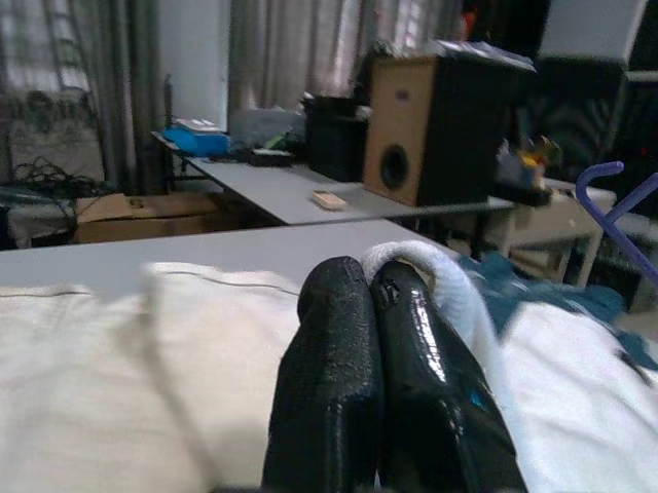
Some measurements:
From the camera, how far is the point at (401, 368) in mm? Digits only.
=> 63
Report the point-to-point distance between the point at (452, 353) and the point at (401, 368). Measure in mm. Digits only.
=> 9
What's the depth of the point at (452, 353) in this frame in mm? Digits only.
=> 66
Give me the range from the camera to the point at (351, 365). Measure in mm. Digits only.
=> 62
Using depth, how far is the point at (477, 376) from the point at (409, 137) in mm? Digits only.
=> 901
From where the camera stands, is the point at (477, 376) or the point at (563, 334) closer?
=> point at (477, 376)
